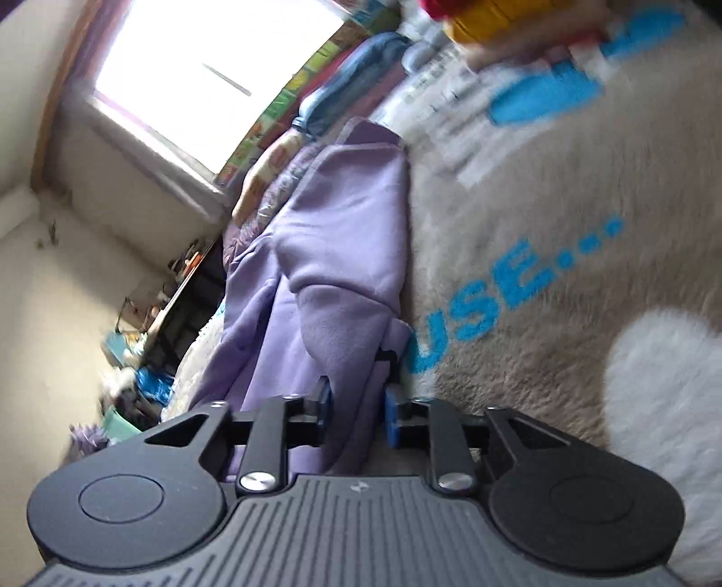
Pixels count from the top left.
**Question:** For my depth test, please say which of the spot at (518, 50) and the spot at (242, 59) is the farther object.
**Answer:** the spot at (242, 59)

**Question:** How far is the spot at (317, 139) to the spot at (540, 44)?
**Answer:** 1.16 m

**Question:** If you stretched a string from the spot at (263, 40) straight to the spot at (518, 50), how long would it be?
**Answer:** 1.81 m

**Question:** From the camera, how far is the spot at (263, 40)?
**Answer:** 1.43 m

